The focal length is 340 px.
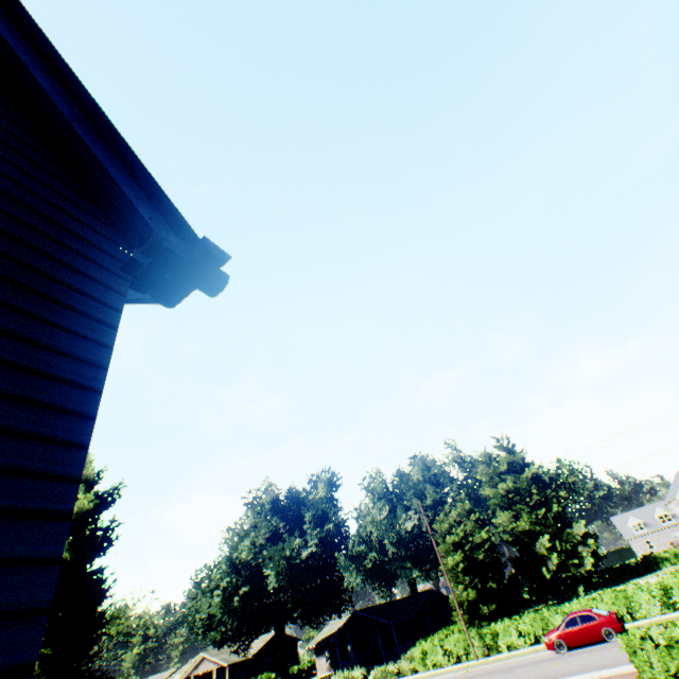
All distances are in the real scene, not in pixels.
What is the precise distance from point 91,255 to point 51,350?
90 cm

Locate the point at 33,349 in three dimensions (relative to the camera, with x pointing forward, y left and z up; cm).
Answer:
(176, 159, -5)

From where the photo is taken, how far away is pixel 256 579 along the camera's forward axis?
141 ft

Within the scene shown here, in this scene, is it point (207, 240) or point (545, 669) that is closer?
point (207, 240)

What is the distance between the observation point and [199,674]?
55.1m

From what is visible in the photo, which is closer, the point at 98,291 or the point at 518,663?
the point at 98,291

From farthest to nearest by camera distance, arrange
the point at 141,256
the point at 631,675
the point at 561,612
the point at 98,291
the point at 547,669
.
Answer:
1. the point at 561,612
2. the point at 547,669
3. the point at 631,675
4. the point at 141,256
5. the point at 98,291

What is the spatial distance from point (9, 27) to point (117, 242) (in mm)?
1521

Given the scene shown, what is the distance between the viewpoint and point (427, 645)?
29031 millimetres

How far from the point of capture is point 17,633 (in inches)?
47.9

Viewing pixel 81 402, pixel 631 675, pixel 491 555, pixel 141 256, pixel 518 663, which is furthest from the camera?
pixel 491 555

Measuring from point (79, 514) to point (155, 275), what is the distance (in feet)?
78.6

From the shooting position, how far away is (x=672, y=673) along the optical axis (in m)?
11.5

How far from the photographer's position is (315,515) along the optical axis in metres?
45.5

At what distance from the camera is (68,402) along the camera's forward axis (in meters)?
1.77

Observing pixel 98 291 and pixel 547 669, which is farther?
pixel 547 669

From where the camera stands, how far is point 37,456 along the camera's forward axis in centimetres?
154

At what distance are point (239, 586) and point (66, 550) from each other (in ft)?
90.4

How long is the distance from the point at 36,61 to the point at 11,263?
1638 mm

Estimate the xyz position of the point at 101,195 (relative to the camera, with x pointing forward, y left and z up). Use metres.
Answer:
(2.67, 1.87, 1.13)

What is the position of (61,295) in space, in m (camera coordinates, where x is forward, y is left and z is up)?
(2.05, 1.68, 0.27)

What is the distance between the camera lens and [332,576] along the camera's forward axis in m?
40.6

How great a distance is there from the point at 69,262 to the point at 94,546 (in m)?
23.8
